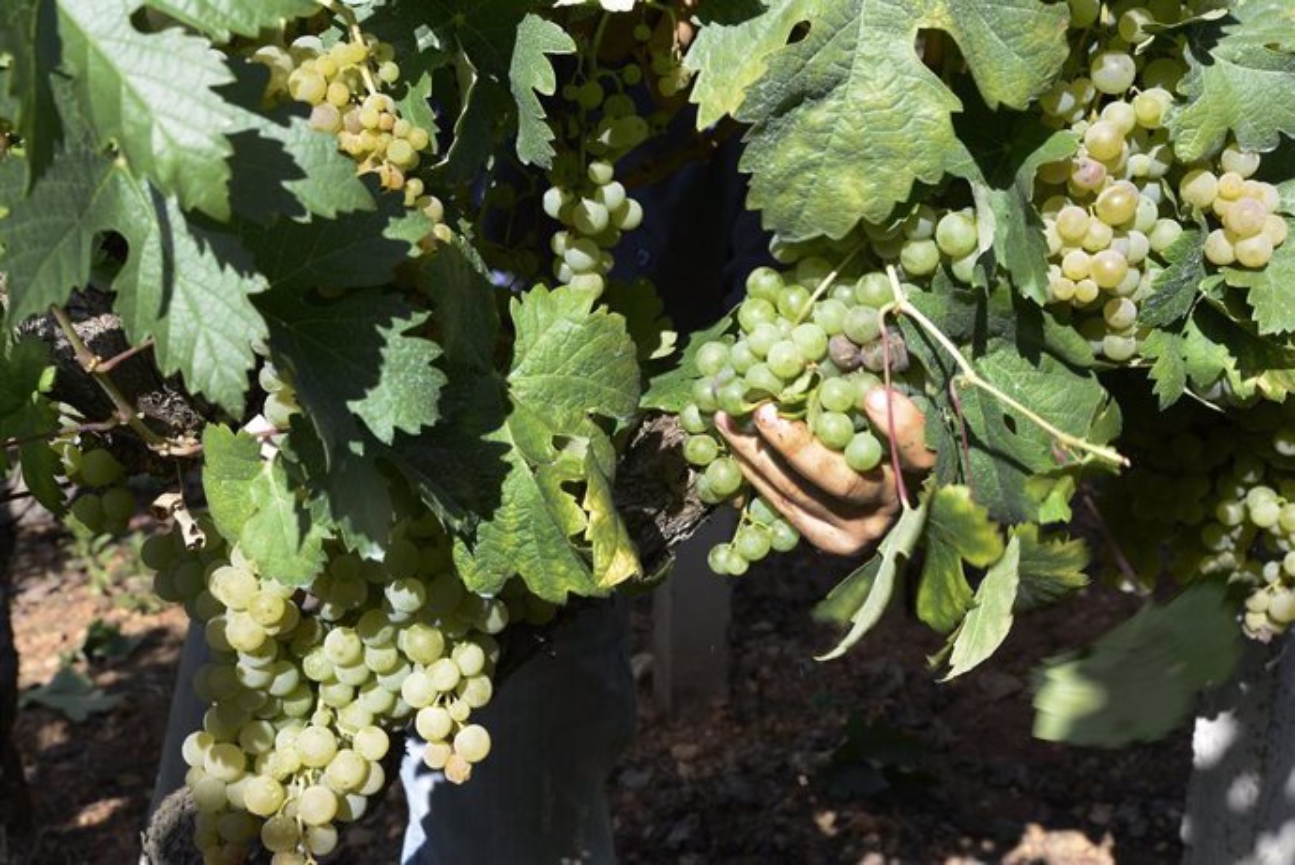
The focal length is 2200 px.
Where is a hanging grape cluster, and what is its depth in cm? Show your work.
Position in the image: (594, 177)
Edge pixels: (578, 288), (609, 70)
Size in pixels = sqrt((609 - 578)**2 + (288 - 70)**2) = 220 px
Real size ~ 10.2 cm
Distance = focal length * real size / size in pixels = 2200 * 10.2 / 220 = 102.0 cm
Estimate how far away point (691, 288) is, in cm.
148.4
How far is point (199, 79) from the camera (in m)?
0.792
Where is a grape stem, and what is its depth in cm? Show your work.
Position in the image: (990, 385)
Edge pixels: (886, 274), (1128, 464)
Size in pixels = sqrt((1128 - 886)**2 + (464 - 274)**2) = 308 px
Real size ~ 13.4 cm
Distance = focal length * real size / size in pixels = 2200 * 13.4 / 308 = 95.7 cm
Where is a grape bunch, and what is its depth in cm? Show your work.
Position in the image: (789, 372)
Edge pixels: (710, 563), (845, 267)
Size in pixels = sqrt((845 - 710)**2 + (563 - 267)**2) = 325 px
Real size ~ 14.5 cm
Distance = focal length * real size / size in pixels = 2200 * 14.5 / 325 = 98.2 cm
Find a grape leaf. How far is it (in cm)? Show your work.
Position in the image: (552, 445)
Edge pixels: (530, 584), (582, 295)
Size in pixels = sqrt((582 - 530)**2 + (584 - 295)**2) = 294 px
Real size ~ 13.2 cm
Distance = focal length * real size / size in pixels = 2200 * 13.2 / 294 = 98.8 cm
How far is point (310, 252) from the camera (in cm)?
88.2
